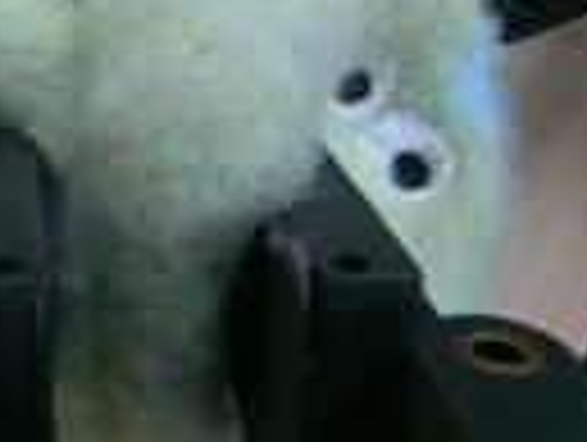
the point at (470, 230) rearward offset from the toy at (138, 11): 2.4 centimetres.
